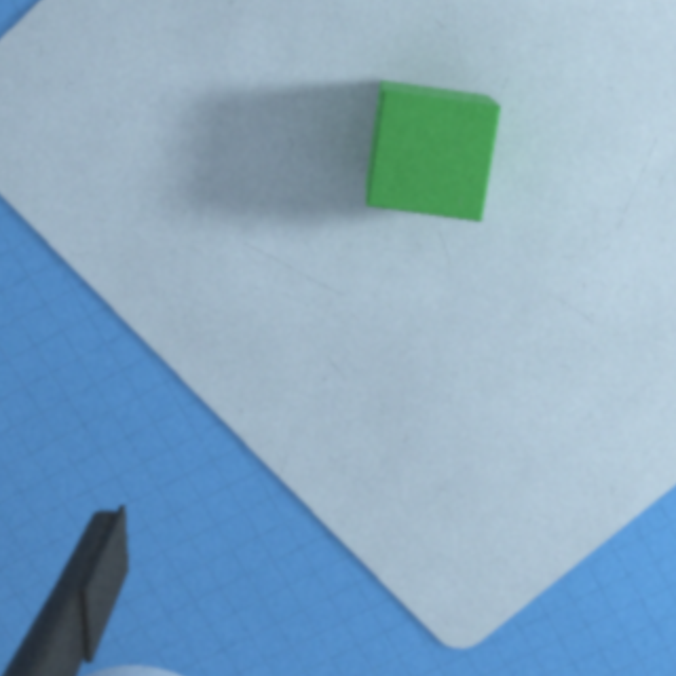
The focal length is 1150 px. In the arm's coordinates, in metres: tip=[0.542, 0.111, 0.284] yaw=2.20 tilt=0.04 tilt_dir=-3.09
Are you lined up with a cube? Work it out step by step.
Cube: pixel (432, 151)
Going straight down, the gripper lands at: (399, 172)
Offset right in the image ≈ 0.011 m
Offset up in the image ≈ 0.008 m
Image right, in the arm's axes = (cos(yaw), sin(yaw)) = (cos(2.20), sin(2.20)) = (-0.589, 0.808)
Image up, in the arm's axes = (-sin(yaw), cos(yaw)) = (-0.808, -0.589)
Move = offset right × image right + offset up × image up = 0.011 × (-0.589, 0.808) + 0.008 × (-0.808, -0.589) = (-0.013, 0.004) m
New position = tip + move = (0.542, 0.111) + (-0.013, 0.004) = (0.529, 0.115) m
Length of the move = √((-0.013)² + 0.004²) = 0.014 m
Lined up (within 0.02 m)? 0.014 < 0.02, so yes
